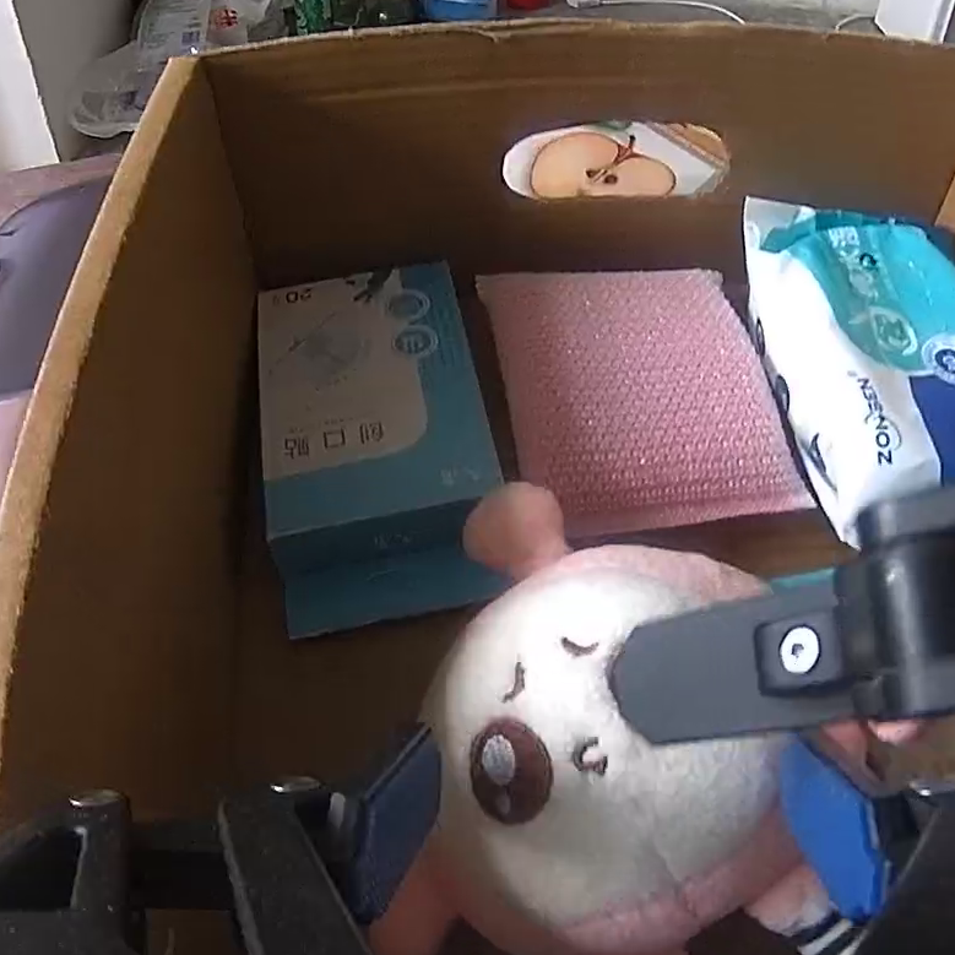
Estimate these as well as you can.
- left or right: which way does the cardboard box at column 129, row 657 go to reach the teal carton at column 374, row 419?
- right
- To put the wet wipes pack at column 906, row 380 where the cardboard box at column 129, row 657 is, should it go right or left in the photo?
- left
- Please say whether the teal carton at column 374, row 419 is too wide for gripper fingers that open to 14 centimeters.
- no
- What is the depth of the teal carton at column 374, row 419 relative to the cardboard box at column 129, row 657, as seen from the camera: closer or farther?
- farther
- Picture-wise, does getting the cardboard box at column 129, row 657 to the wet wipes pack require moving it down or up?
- up
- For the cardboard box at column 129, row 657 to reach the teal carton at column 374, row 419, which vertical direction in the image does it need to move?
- up
